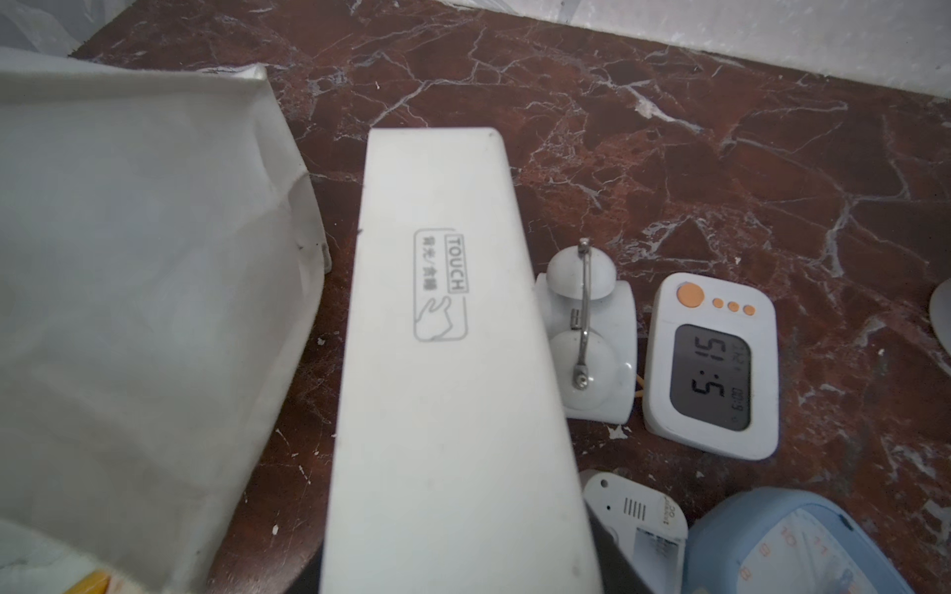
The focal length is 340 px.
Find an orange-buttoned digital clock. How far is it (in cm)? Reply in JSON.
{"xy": [711, 365], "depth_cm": 20.1}
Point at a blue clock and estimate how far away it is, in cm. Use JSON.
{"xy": [803, 545], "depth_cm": 17.0}
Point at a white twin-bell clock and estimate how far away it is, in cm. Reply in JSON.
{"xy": [587, 334], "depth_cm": 14.7}
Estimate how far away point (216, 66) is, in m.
0.387
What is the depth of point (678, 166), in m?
0.304
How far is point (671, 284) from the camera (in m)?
0.220
